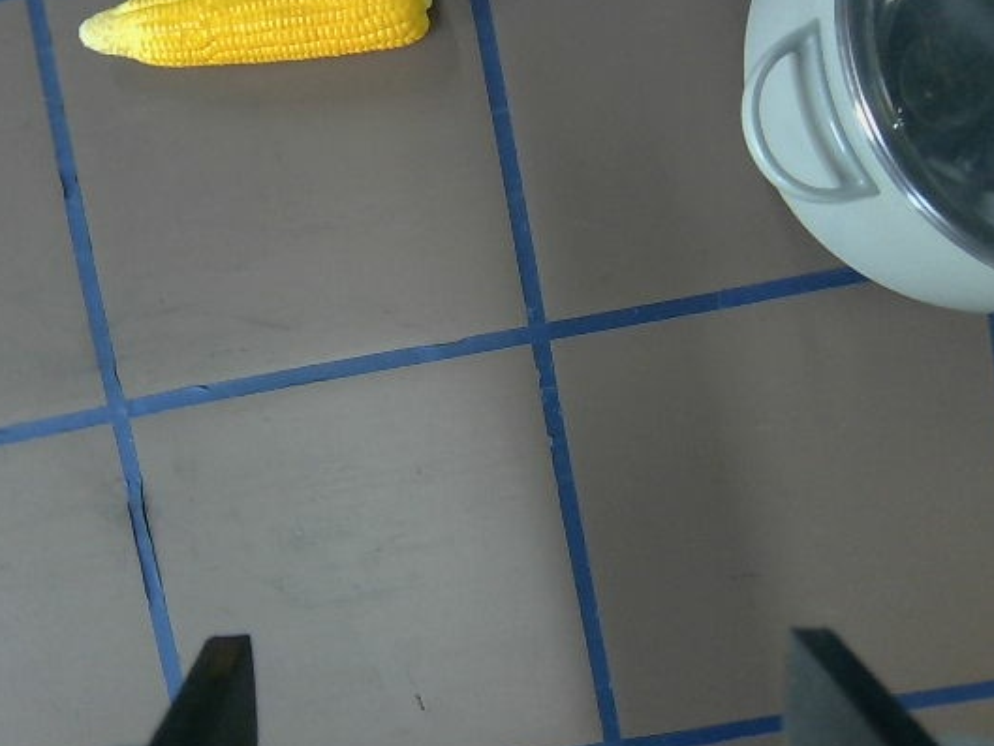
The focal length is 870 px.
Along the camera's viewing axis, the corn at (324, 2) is 424mm out.
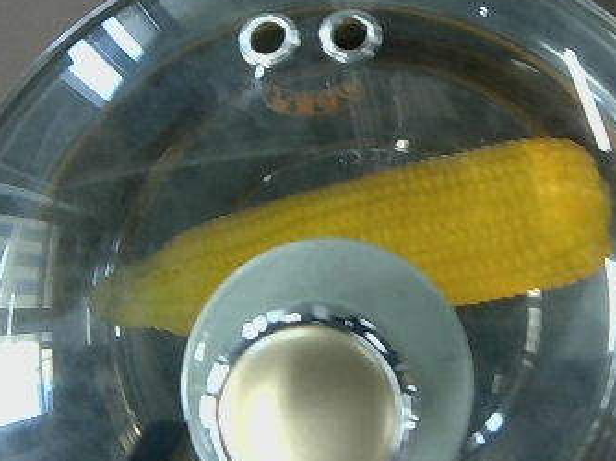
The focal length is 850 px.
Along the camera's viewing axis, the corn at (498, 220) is 272mm out.
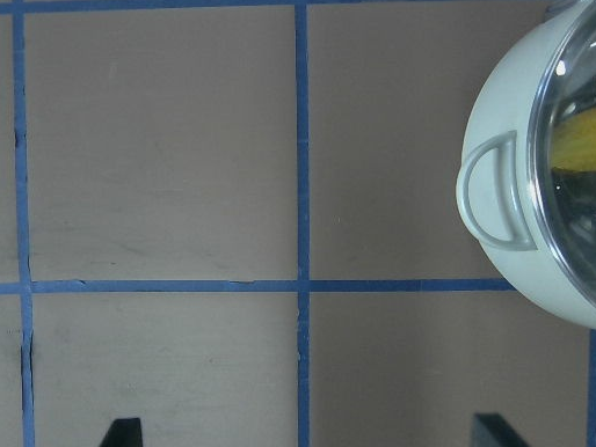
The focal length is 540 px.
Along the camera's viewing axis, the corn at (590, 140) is 350mm out.
